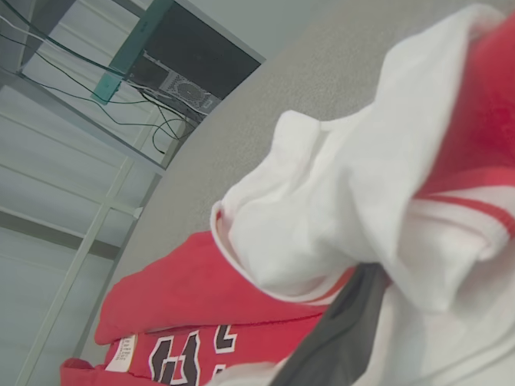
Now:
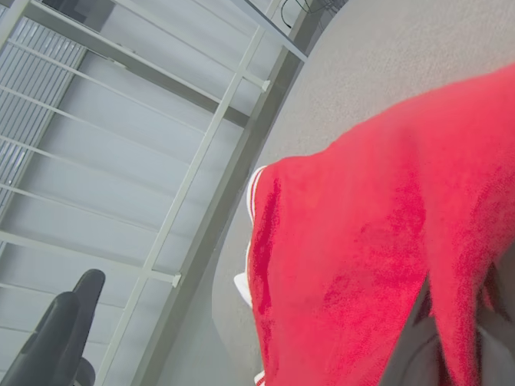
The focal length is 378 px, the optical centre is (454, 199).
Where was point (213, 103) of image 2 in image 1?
[76, 239]
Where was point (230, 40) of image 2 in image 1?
[95, 172]
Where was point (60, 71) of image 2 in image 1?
out of view
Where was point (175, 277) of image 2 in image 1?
out of view
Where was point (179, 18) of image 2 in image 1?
[35, 157]
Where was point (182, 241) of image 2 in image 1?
out of view
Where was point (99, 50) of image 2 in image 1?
out of view
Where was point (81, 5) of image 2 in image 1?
out of view
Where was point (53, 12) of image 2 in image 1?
out of view
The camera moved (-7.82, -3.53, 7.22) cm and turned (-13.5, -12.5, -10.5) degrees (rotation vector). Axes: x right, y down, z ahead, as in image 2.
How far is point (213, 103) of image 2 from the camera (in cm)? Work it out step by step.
Same point in image 1: (76, 239)
Lens distortion: too large to triangulate
Depth by eye ≈ 150.0 cm
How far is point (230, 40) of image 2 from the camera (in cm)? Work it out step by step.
Same point in image 1: (95, 172)
Lens distortion: too large to triangulate
Depth by eye ≈ 149.6 cm
